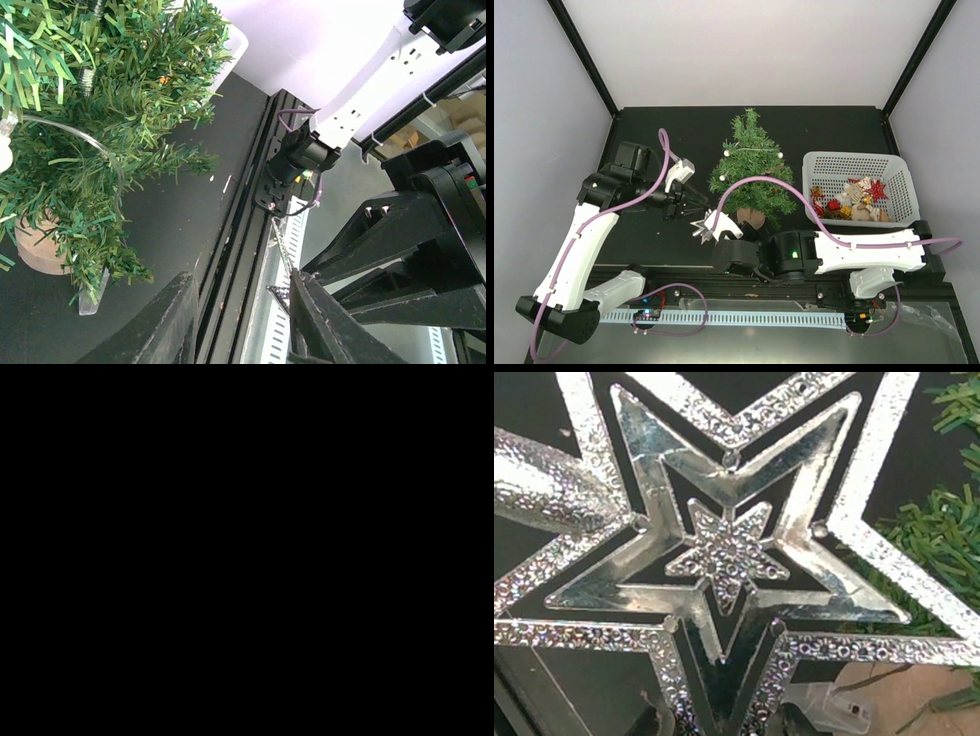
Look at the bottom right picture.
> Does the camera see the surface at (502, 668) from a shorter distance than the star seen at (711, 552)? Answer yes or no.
no
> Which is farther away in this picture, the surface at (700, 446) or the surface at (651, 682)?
Looks like the surface at (651, 682).
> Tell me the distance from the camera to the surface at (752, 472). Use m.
I'd say 0.077 meters.
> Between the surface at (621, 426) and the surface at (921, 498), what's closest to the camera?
That would be the surface at (621, 426).
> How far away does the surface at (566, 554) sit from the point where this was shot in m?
Somewhere near 0.081 meters.
